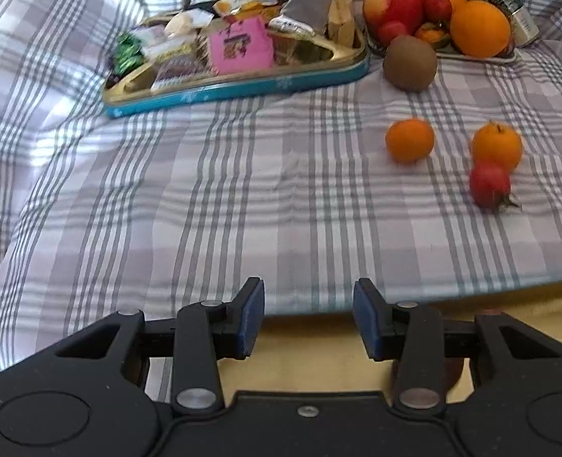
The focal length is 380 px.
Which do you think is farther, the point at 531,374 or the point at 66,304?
the point at 66,304

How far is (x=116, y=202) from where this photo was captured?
1.024 ft

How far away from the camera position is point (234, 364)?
0.718 feet

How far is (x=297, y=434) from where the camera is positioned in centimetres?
5.5

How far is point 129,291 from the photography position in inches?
10.39

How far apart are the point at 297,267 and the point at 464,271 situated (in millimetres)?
117

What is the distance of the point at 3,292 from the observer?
27.9cm

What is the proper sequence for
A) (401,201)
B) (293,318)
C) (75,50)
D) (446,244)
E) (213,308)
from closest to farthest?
(213,308) → (293,318) → (446,244) → (401,201) → (75,50)

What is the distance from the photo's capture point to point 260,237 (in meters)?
0.28

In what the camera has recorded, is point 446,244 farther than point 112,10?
No

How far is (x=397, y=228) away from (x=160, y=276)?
176 millimetres

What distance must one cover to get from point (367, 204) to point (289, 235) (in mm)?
64

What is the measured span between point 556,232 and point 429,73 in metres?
0.20

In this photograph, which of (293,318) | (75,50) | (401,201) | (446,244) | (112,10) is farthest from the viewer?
(112,10)

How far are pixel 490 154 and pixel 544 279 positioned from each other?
0.352 feet

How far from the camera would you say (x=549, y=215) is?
0.25 metres

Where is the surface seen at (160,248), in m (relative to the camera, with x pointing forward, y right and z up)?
(0.278, -0.091, -0.016)

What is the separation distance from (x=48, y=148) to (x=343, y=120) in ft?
1.07

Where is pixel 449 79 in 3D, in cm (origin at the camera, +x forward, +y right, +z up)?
(35.7, 18.1, 15.9)

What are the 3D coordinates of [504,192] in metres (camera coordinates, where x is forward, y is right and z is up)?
(0.243, 0.164, 0.024)

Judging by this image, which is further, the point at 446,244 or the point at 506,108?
the point at 506,108

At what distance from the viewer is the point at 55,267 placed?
279mm

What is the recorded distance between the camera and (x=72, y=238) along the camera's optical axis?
0.971ft
